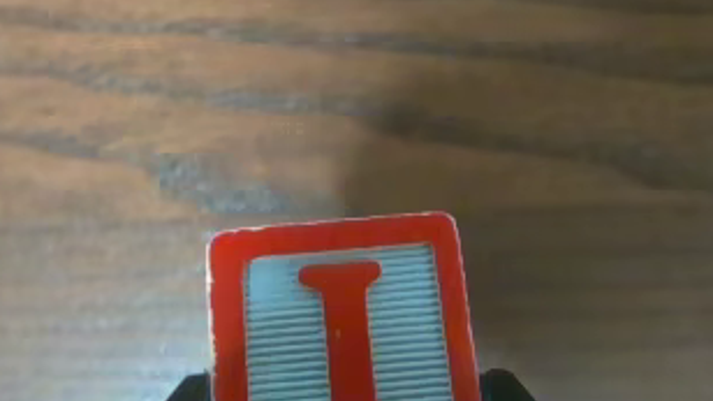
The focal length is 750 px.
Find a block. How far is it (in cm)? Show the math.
Location: (341, 339)
Opposite edges: (216, 365), (470, 344)
Span in pixels = √((470 − 216)² + (365 − 344)²) = 255 px
Actual span ≈ 2.9 cm
Distance = focal length × actual span ÷ span in pixels = 750 × 2.9 ÷ 255 = 8.5 cm
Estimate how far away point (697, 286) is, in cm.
13.9
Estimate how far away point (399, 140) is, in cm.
14.8
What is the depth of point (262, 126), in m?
0.152
